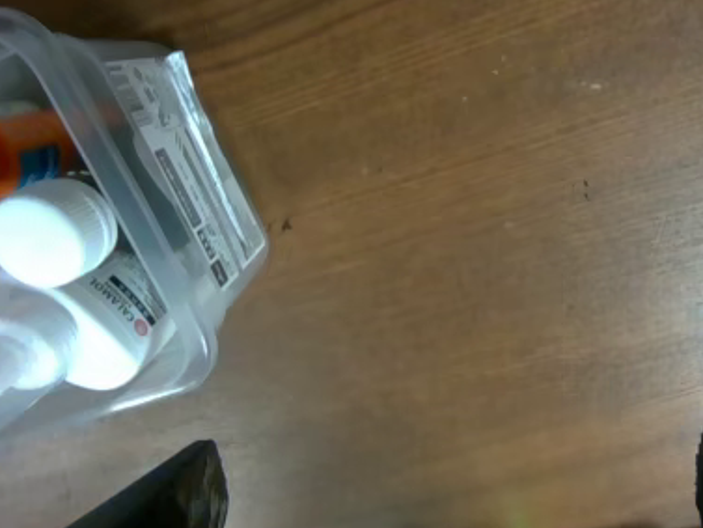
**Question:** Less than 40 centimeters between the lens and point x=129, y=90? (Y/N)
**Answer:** Y

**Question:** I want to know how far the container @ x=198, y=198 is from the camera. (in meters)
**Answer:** 0.245 meters

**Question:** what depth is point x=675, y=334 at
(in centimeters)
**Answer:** 27.7 centimeters

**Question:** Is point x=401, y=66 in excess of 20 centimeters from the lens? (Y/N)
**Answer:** Y

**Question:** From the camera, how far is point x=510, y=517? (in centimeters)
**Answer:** 33.9 centimeters

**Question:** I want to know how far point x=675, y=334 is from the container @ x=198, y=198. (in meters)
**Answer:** 0.227 meters

